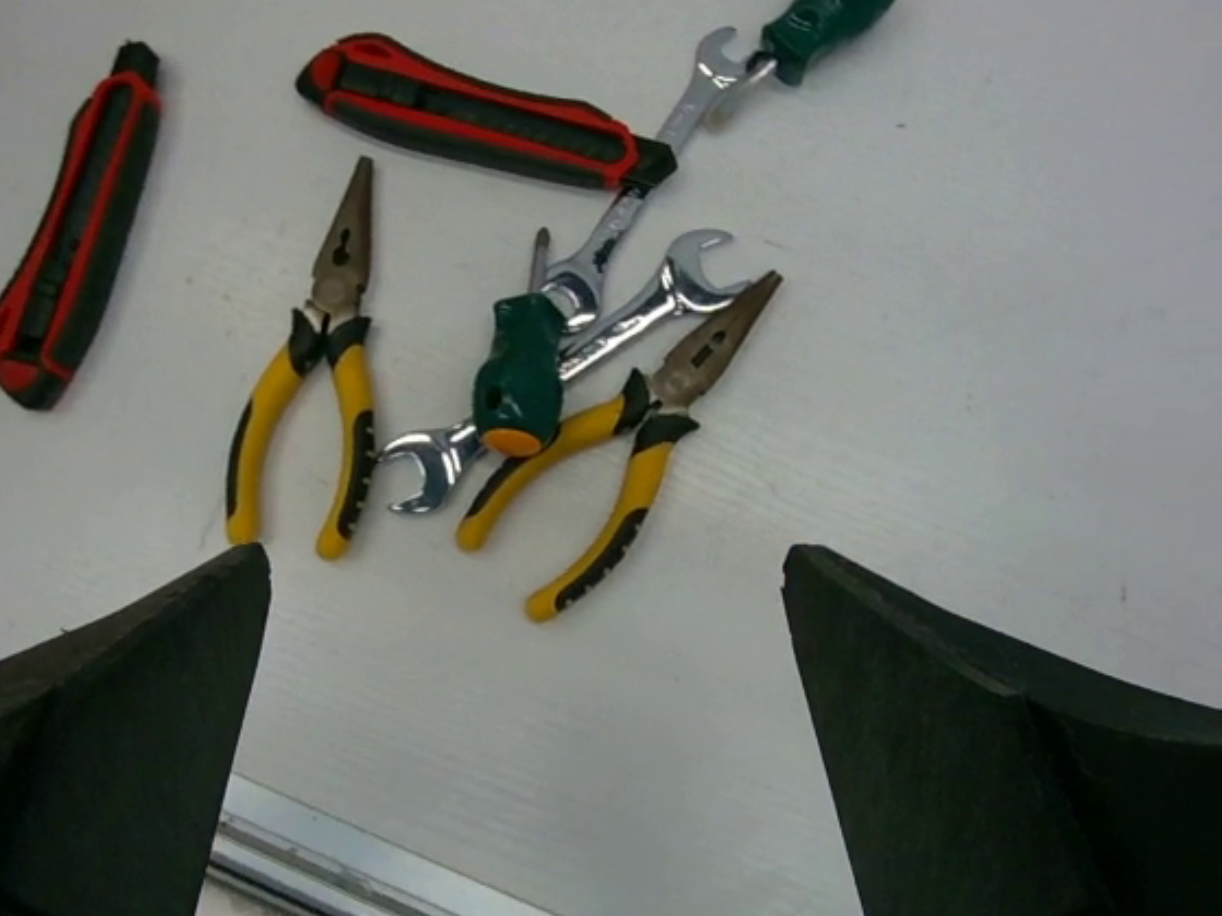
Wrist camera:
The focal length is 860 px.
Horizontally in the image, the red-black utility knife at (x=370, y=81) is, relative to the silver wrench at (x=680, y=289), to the left.
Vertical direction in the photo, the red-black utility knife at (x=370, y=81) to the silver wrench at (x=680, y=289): down.
